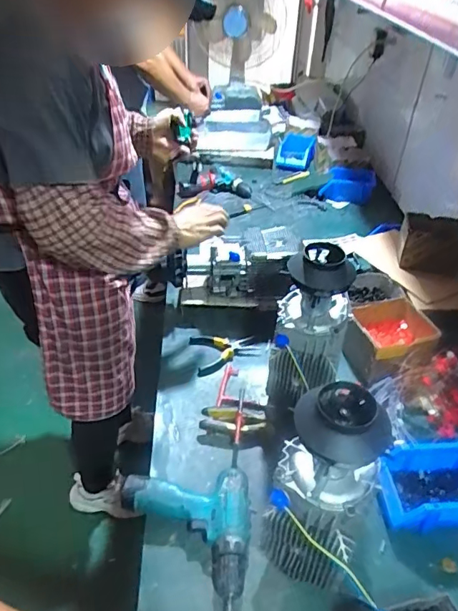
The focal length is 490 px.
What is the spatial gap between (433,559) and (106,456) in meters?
1.136

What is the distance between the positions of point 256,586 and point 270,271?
2.053 feet

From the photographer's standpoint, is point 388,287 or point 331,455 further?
point 388,287

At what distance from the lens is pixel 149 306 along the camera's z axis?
2379 mm

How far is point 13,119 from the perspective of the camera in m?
0.782

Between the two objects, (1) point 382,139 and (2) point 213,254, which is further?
(1) point 382,139

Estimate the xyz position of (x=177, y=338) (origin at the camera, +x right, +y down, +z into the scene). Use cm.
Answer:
(-11.9, 7.5, 111.8)

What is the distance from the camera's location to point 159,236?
88.8 cm

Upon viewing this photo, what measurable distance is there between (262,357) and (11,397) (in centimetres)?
119.4

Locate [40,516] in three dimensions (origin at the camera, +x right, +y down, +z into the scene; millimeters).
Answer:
(-589, 660, 1526)

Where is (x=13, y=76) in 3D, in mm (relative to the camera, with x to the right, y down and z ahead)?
(-307, -327, 697)

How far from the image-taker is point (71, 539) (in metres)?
1.482

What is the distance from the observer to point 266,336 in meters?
1.116

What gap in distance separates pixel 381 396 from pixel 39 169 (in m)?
0.774

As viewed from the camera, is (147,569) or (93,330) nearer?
(147,569)

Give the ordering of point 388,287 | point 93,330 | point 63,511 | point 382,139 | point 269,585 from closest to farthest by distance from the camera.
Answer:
1. point 269,585
2. point 93,330
3. point 388,287
4. point 63,511
5. point 382,139

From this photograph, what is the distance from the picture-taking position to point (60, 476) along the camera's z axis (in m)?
1.598

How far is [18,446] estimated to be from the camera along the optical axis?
65.17 inches

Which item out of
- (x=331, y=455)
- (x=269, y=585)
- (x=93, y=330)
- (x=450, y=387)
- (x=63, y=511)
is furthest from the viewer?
(x=63, y=511)

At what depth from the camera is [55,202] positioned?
2.346 feet

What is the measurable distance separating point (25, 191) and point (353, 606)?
2.419ft

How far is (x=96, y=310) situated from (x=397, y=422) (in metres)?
0.640

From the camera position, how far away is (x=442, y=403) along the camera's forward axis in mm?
934
